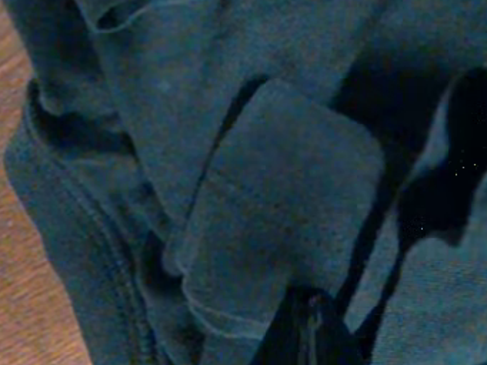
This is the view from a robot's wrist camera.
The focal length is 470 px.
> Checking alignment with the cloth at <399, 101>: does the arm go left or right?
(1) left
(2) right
(2)
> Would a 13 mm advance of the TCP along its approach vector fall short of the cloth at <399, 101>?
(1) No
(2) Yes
(2)
